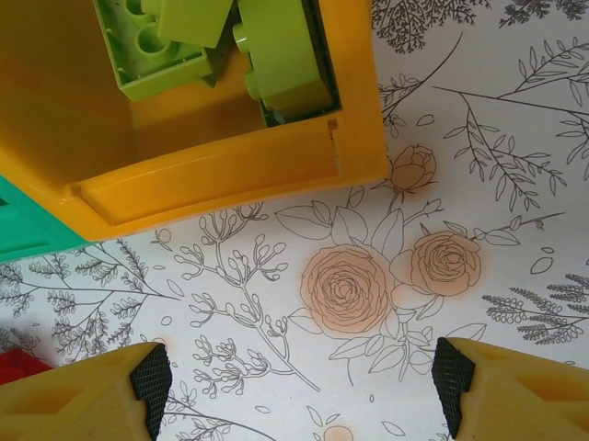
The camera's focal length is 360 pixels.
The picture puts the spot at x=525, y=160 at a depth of 5.3 inches.
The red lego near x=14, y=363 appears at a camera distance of 7.4 inches.
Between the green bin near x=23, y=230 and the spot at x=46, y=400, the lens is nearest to the spot at x=46, y=400.
